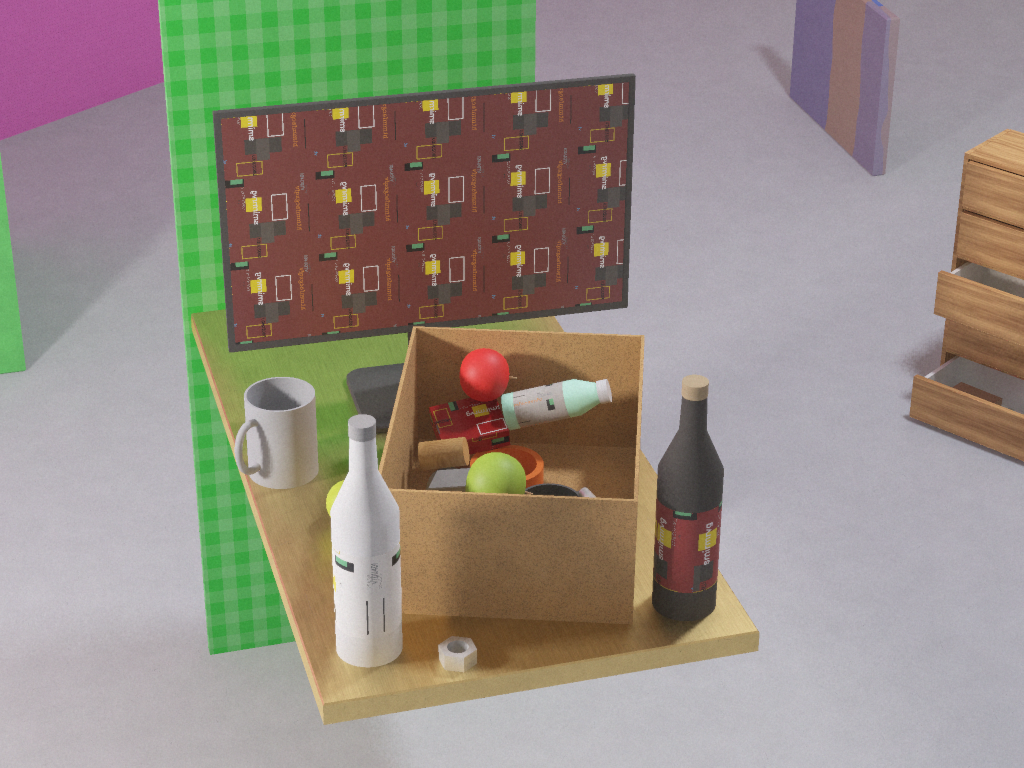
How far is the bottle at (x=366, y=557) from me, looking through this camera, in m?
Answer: 2.41 m
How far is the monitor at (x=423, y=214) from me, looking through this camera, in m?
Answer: 2.88 m
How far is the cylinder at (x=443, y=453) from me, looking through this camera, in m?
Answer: 2.73 m
